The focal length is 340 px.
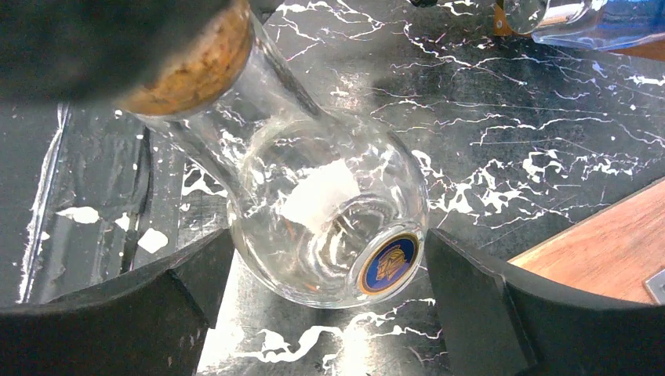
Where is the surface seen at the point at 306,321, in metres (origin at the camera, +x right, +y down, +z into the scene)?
(-0.021, 0.101, 0.264)

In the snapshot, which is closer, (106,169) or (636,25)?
(636,25)

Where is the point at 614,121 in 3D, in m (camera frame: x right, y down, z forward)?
(0.292, -0.073, 0.349)

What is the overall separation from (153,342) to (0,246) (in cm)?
26.5

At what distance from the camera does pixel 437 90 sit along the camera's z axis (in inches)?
13.11

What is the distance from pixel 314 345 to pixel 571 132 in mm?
320

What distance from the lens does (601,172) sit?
1.085 ft

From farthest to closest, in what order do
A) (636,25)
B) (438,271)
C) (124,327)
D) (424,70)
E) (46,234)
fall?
(424,70)
(46,234)
(636,25)
(438,271)
(124,327)

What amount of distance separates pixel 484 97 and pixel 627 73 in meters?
0.177

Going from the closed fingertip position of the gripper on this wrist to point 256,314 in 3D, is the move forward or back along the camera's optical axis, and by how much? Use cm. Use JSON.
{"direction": "forward", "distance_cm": 11.2}

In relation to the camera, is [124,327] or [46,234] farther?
[46,234]

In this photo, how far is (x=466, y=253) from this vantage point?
10.8cm

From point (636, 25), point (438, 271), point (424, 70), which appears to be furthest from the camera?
point (424, 70)

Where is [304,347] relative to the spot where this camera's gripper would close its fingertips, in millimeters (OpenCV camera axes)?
(-20, 101, 110)

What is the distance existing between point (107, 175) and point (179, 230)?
0.255ft

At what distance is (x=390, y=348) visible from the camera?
267 mm

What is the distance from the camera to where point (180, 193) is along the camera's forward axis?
28.1cm

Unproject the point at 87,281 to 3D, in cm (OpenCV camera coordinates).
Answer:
(-18.7, 6.9, 25.6)

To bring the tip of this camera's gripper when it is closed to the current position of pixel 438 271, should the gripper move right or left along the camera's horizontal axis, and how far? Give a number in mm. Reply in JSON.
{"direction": "right", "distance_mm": 42}

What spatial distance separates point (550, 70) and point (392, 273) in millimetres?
342

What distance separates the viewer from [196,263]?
108 millimetres

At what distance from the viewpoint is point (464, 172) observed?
1.027 feet

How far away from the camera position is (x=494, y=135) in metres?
0.327

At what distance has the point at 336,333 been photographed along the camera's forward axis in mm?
265

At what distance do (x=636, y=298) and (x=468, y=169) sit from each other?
0.176 meters

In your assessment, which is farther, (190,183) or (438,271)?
(190,183)

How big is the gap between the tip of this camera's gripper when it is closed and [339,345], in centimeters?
15.2
